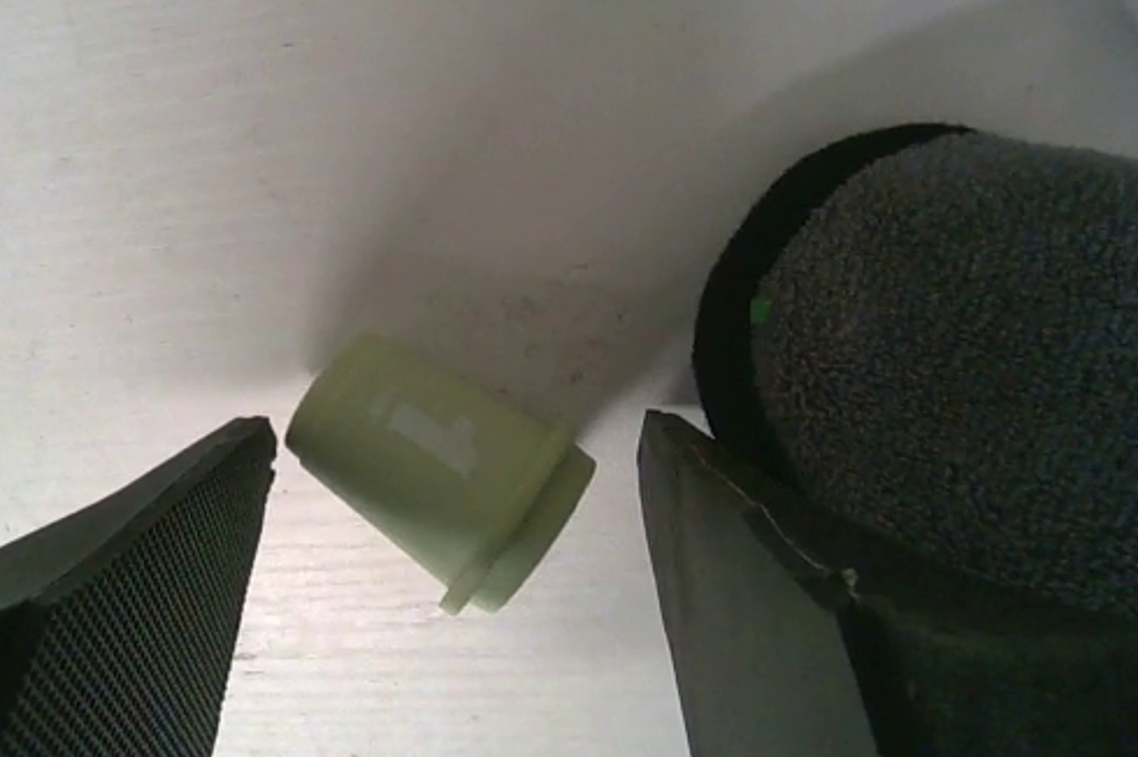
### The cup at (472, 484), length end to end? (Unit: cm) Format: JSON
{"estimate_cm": 4.5}

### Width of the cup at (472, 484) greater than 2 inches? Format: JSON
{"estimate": false}

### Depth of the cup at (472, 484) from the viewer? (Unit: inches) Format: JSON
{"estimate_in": 5.2}

